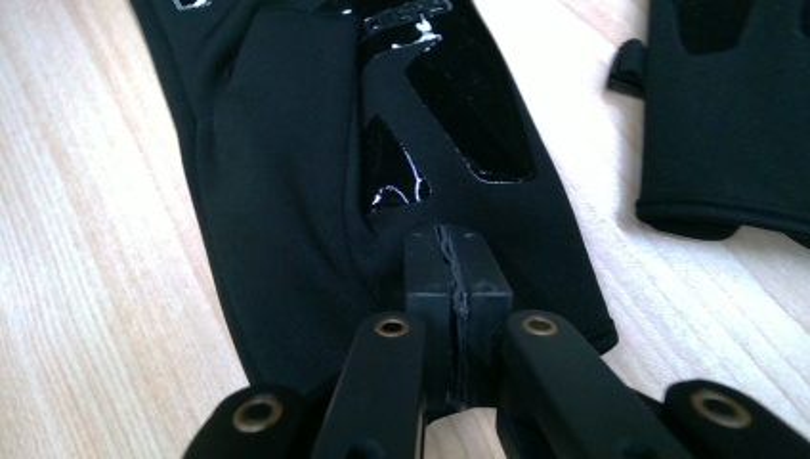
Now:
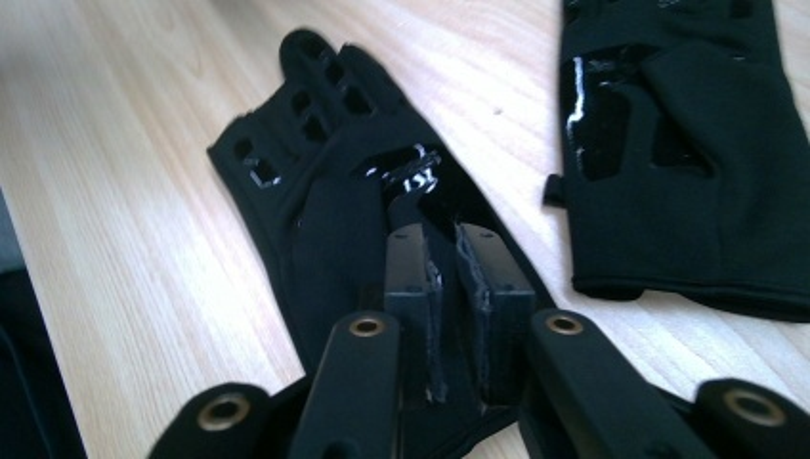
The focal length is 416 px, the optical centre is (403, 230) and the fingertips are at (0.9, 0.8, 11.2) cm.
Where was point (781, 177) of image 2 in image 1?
out of view
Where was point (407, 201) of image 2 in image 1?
[394, 62]
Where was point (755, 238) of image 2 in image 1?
out of view
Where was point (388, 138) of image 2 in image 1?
out of view
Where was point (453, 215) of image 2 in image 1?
[458, 93]
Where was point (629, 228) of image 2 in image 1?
[741, 133]
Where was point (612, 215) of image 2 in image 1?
[717, 110]
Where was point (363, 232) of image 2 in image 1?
[321, 99]
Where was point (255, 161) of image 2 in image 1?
out of view
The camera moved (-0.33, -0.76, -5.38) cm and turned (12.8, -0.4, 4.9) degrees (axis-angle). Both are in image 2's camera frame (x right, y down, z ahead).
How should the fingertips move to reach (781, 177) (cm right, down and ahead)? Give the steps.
In image 1: out of view, so can't triangulate
Depth by eye ≈ 16.1 cm
Right of the camera ≈ 14.8 cm
Down from the camera ≈ -2.1 cm
From the fingertips = (right, down, depth) − fingertips = (14.8, -2.1, 16.1) − (0.9, 0.8, 11.2) = (13.9, -2.9, 4.9) cm
Would the fingertips close on that exact spot? no
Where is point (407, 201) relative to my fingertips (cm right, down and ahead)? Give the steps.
In image 1: (394, 62)
Lens distortion: small
Corrected for the turn = (394, 62) rotated by (-12.8, 0.4, -4.9) degrees = (388, 164)
Shift in y = 164 − 201 = -37 px
Pixels from centre = 164 − 230 = -66 px
Depth = (focal length × move down − pixels from centre × move ahead) / shift = (416 × (-0.76) − (-66) × (-5.38)) / (-37) = (-316.16 − 355.08) / (-37) = -671.24 / (-37) = 18.1 cm
Right of the camera = (x − centre x) × depth / focal length = (407 − 403) × 18.1 / 416 = 0.2 cm
Down from the camera = (y − centre y) × depth / focal length = (201 − 230) × 18.1 / 416 = -1.3 cm
From the fingertips = (right, down, depth) − fingertips = (0.2, -1.3, 18.1) − (0.9, 0.8, 11.2) = (-0.7, -2.1, 6.9) cm
Would the fingertips close on that exact spot? no
